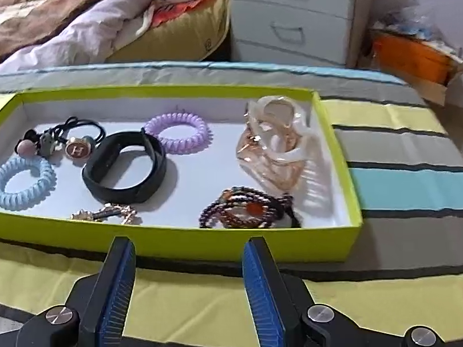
- Compare the tray with the black wristband at (110, 148): which one is closer to the camera? Reply in plain English.
- The tray sits closer.
- Planning a pinch grasp: is the black wristband at (110, 148) narrower than the 4 cm finger gap? (Y/N)
- N
